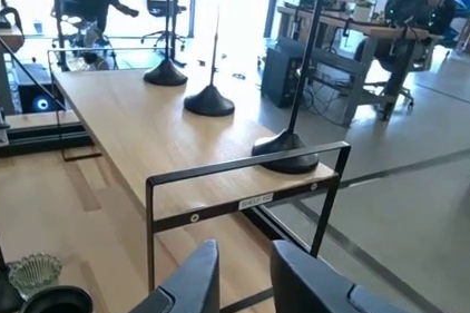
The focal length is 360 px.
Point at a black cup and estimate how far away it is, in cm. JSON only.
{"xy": [57, 311], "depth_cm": 17.8}
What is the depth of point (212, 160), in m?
0.358
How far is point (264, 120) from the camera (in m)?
3.204
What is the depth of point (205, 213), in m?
0.291
